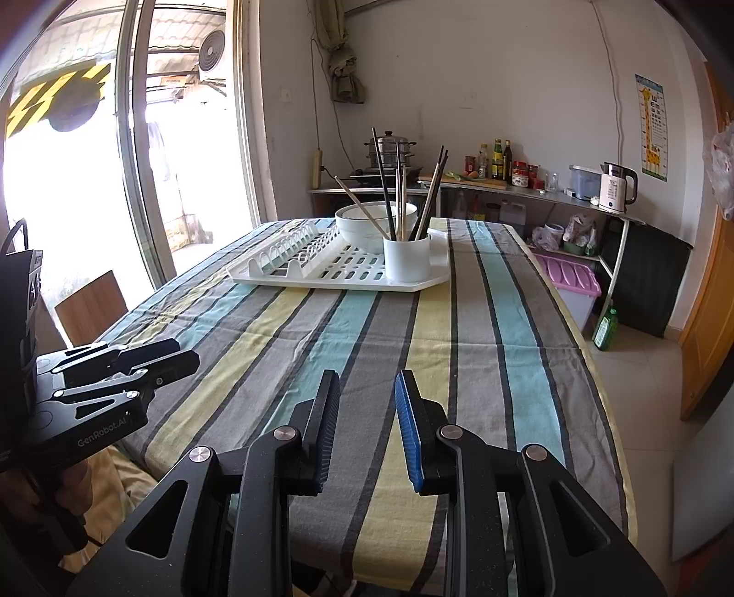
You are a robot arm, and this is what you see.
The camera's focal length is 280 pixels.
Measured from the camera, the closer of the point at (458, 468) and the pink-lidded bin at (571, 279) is the point at (458, 468).
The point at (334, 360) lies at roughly 28.8 cm from the camera.
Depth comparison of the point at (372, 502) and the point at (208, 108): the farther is the point at (208, 108).
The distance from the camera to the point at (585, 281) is 113.9 cm.
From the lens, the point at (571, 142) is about 110.0 cm away.
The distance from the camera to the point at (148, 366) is 13.7 cm.
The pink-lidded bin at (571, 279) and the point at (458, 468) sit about 152.7 cm from each other.
